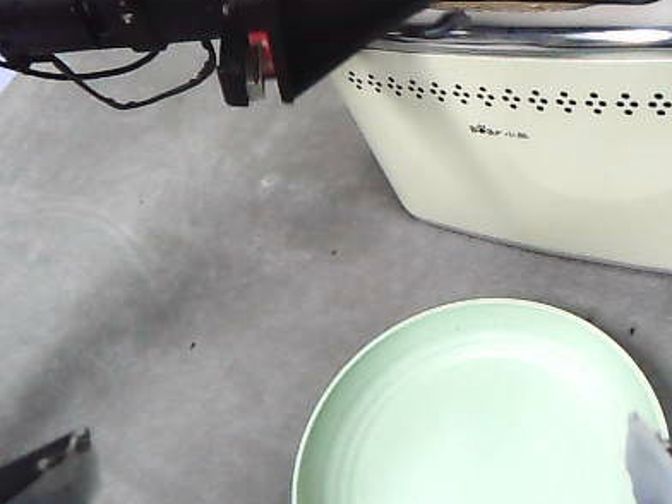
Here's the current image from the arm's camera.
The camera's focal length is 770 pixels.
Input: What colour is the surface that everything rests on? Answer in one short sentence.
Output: The surface is grey.
Input: Need to know how much deeper pixel x=318, y=139 is than pixel x=102, y=460.
Output: About 10.8 cm.
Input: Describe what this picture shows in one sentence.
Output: A round, pale green plate sits on a grey surface near a cream-coloured appliance with a pattern of small holes, with black robot parts and cables at the top left.
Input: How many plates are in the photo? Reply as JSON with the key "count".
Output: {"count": 1}
Input: Range to pixel x=640, y=336?
Output: About 42.2 cm.
Input: Tell me the distance from the viewpoint to the plate seen at x=477, y=475.
Output: About 41.1 cm.
